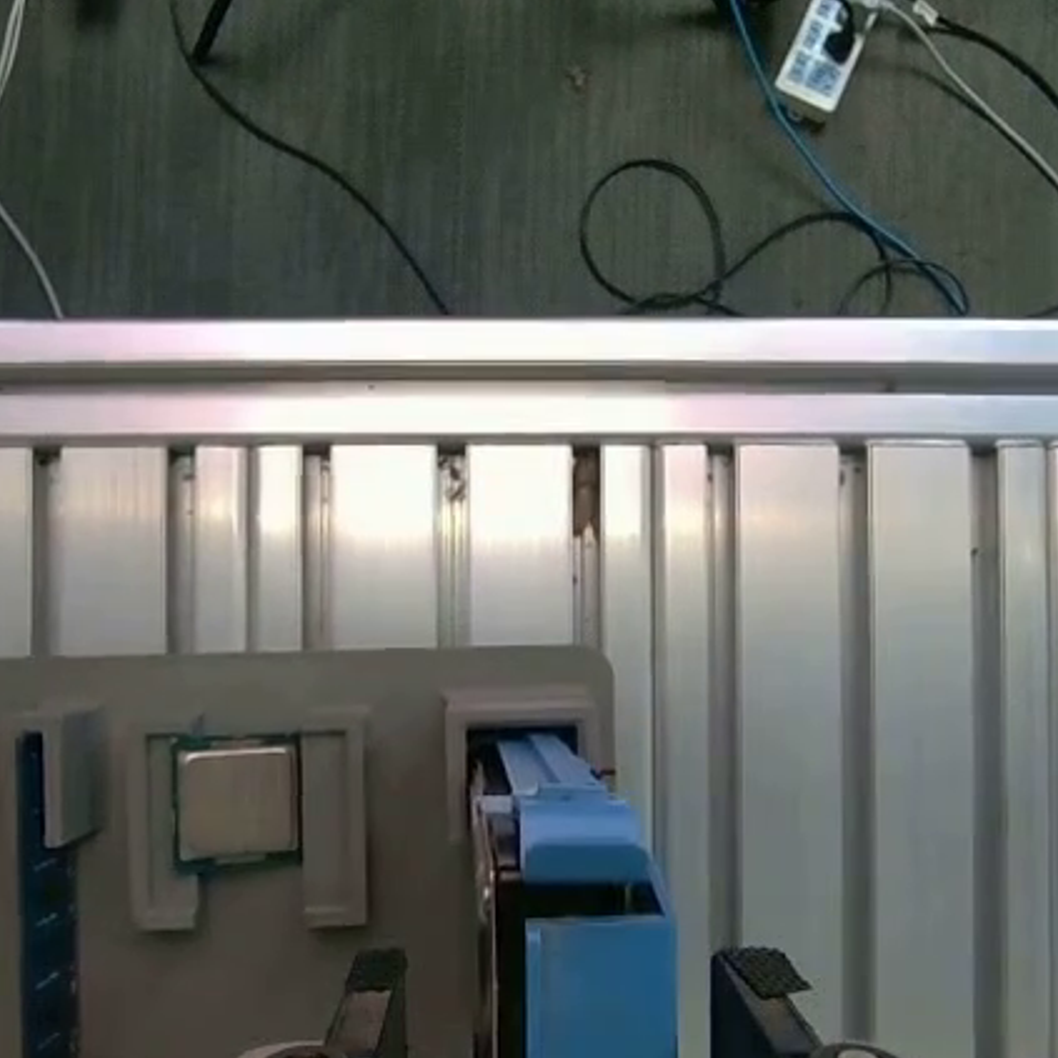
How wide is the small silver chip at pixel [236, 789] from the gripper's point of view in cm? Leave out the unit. 3.2
